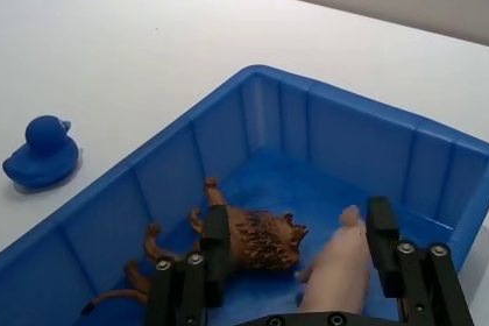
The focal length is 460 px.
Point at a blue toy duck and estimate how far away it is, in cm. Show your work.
Location: (47, 160)
Opposite edges: (24, 188), (68, 122)
Size in pixels = √((68 − 24)² + (188 − 122)²) = 79 px
Physical size ≈ 5.8 cm
Depth = focal length × physical size / size in pixels = 460 × 5.8 / 79 = 33.8 cm
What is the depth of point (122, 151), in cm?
37.8
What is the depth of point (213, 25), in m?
0.534
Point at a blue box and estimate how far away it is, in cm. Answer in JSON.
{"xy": [300, 146], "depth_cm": 33.7}
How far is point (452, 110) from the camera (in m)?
0.393
